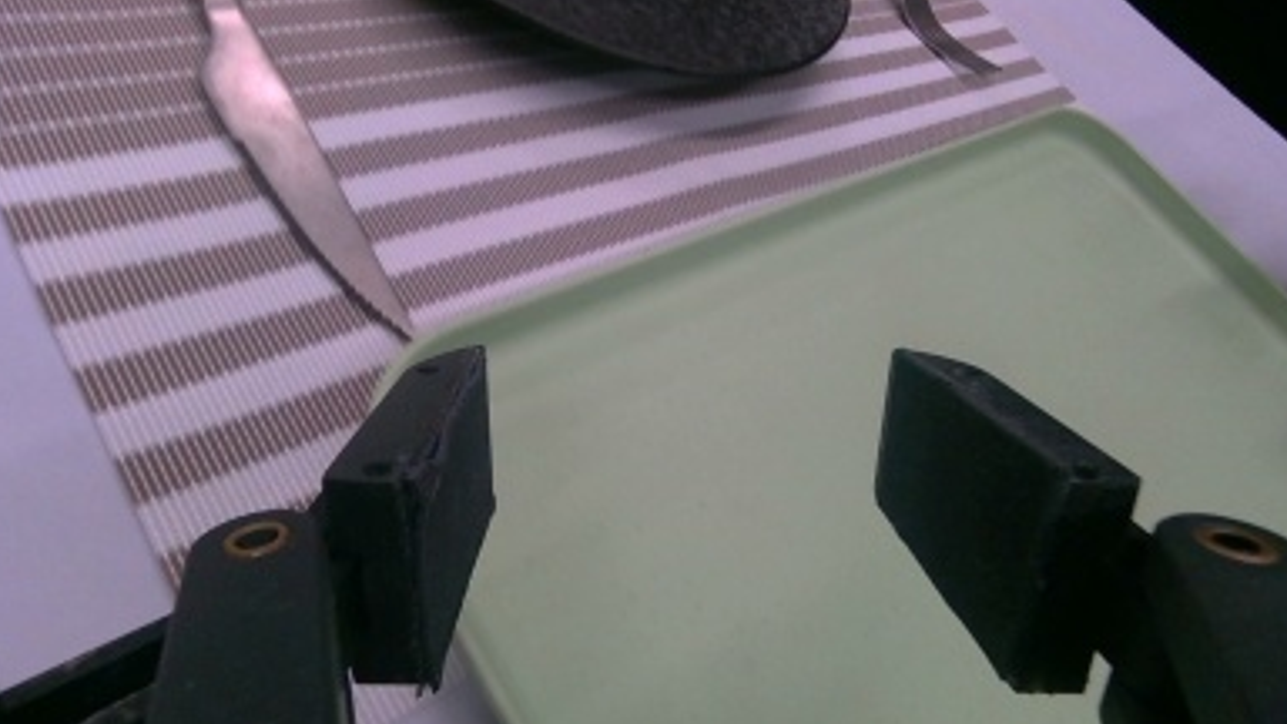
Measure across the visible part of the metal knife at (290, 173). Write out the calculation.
Real size ≈ 1.8 cm
Edge pixels: (269, 186), (324, 154)
Apparent size = √((324 - 269)² + (186 - 154)²) = 64 px
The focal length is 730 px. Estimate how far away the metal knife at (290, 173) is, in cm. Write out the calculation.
Distance = focal length · real size / apparent size = 730 · 1.8 / 64 = 20.5 cm
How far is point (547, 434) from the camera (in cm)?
17.5
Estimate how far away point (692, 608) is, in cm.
16.6
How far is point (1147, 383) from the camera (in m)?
0.27
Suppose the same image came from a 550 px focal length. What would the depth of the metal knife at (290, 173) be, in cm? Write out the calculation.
Distance = focal length · real size / apparent size = 550 · 1.8 / 64 = 15.5 cm
